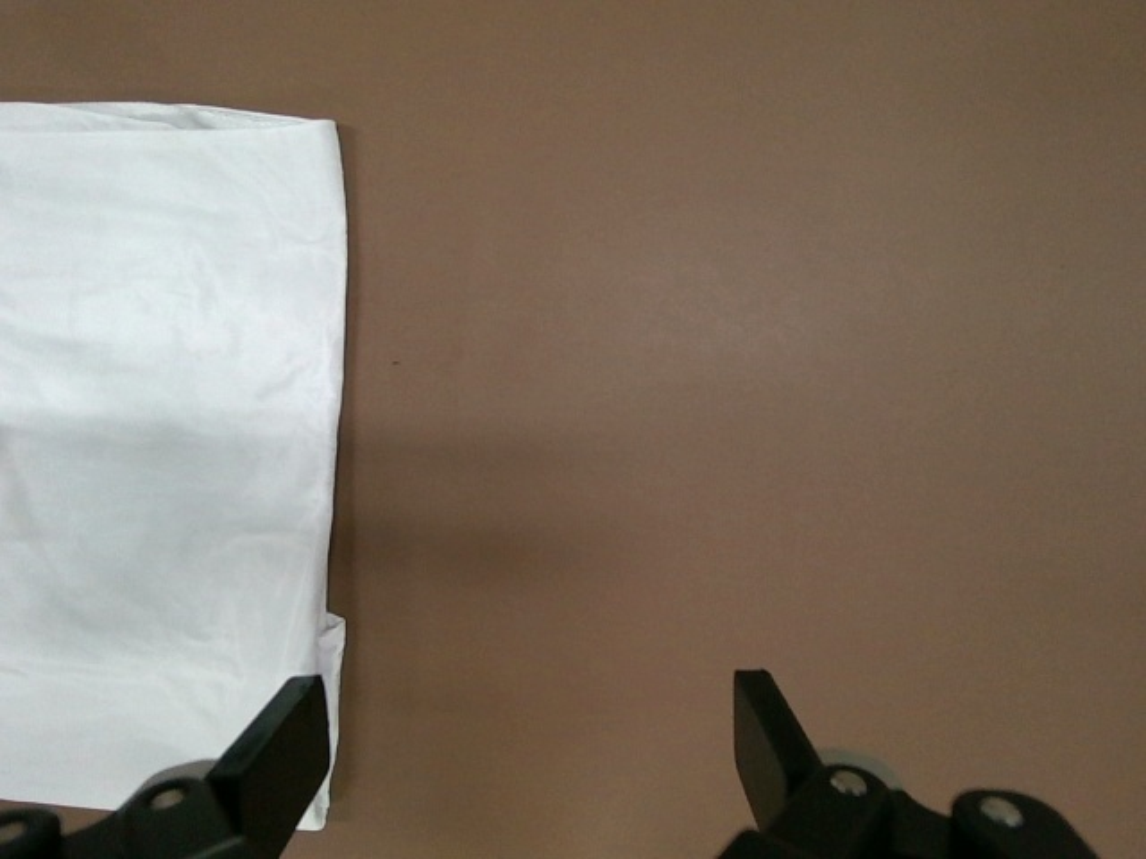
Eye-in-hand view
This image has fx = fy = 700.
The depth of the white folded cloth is 56.0 cm.
